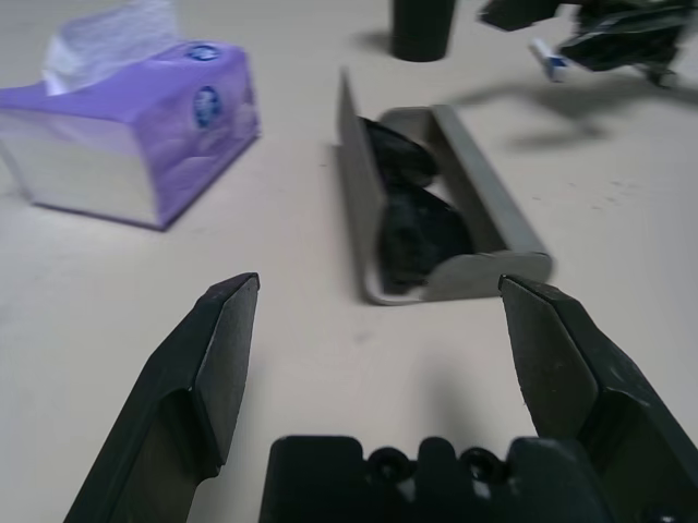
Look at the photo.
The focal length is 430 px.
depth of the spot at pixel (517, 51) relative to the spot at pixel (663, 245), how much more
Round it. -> 26 cm
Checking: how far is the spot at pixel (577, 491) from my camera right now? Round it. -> 6 cm
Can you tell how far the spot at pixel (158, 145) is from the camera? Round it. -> 22 cm
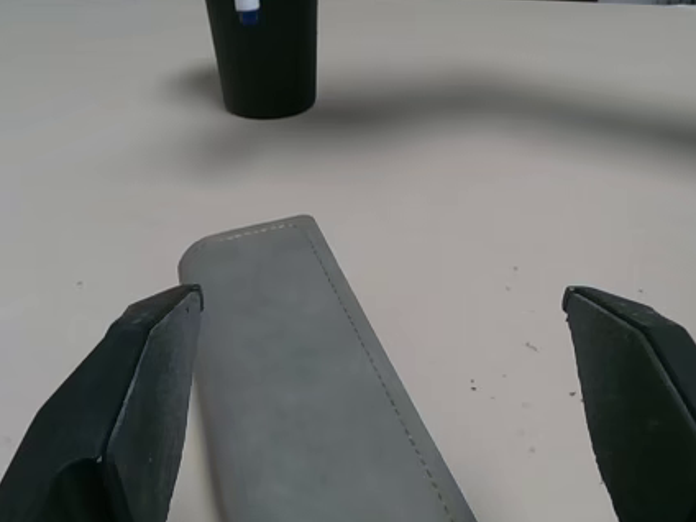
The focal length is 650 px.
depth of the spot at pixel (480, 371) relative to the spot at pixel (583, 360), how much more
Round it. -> 11 cm
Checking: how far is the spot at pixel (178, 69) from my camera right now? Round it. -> 53 cm
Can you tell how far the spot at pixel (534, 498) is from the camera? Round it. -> 19 cm
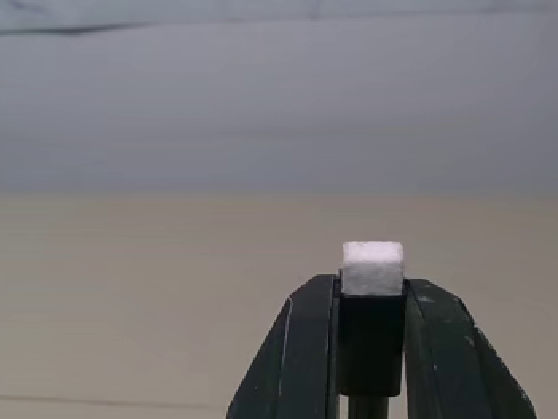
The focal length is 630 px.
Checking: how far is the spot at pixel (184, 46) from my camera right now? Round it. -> 118 cm
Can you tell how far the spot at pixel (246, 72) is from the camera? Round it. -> 118 cm
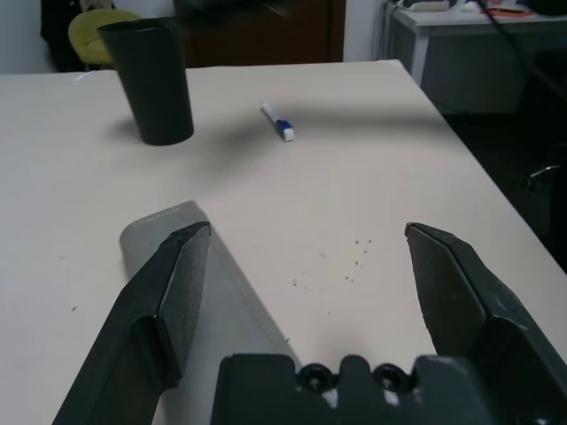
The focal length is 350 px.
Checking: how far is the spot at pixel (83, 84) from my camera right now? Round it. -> 66 cm
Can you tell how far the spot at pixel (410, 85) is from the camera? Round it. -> 53 cm
